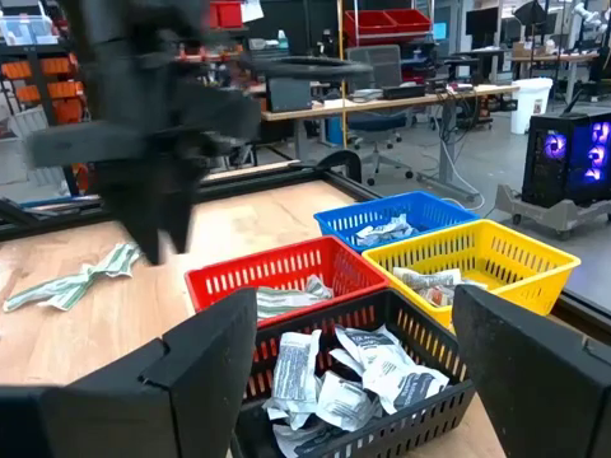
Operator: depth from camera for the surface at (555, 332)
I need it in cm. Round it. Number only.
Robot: 7
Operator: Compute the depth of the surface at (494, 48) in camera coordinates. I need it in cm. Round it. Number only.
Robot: 416
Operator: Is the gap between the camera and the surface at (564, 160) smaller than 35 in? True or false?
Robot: False
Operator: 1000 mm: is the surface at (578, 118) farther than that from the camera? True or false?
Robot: True
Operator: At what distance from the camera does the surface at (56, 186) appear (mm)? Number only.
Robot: 2693
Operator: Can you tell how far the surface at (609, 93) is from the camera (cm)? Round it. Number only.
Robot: 459
